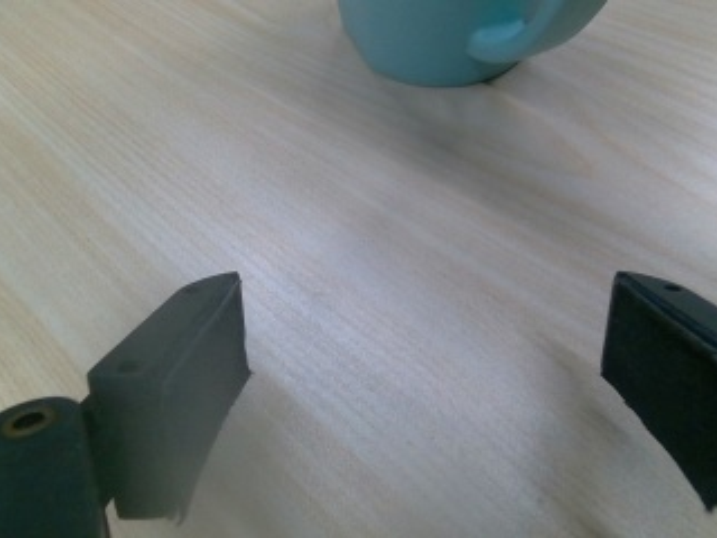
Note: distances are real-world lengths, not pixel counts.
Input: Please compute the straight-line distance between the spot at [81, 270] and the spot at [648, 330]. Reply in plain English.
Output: Close to 0.134 m.
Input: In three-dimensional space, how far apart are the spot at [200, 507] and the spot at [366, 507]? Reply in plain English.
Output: Just about 0.034 m.
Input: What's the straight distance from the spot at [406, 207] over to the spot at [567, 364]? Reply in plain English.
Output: They're about 0.059 m apart.
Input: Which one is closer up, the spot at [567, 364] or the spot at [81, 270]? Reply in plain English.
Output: The spot at [567, 364] is nearer.
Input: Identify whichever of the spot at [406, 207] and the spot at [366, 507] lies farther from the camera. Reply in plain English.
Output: The spot at [406, 207] is further.
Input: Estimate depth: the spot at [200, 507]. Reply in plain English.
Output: I'd estimate 0.101 m.
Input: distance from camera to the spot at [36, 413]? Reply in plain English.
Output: It's roughly 0.063 m from the lens.
